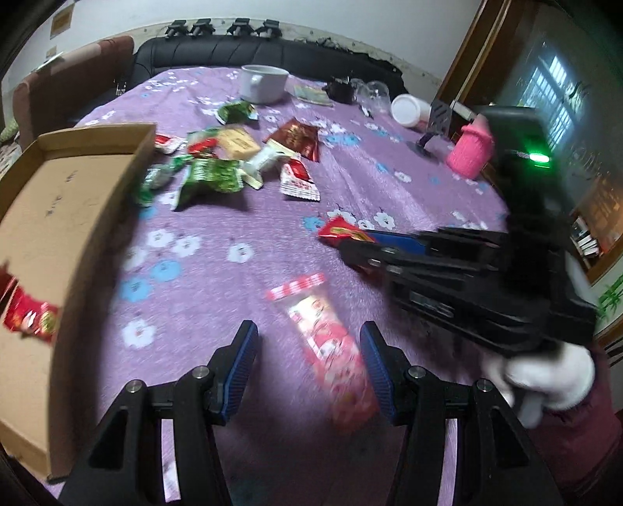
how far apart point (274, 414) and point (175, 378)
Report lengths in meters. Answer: Around 0.056 m.
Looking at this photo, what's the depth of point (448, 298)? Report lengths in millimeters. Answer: Around 86 mm.
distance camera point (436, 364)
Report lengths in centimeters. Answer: Around 15.1 cm.
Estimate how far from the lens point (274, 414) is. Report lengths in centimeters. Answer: Around 10.9 cm.
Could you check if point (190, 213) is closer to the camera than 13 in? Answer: Yes.
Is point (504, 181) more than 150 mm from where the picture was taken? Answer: No.
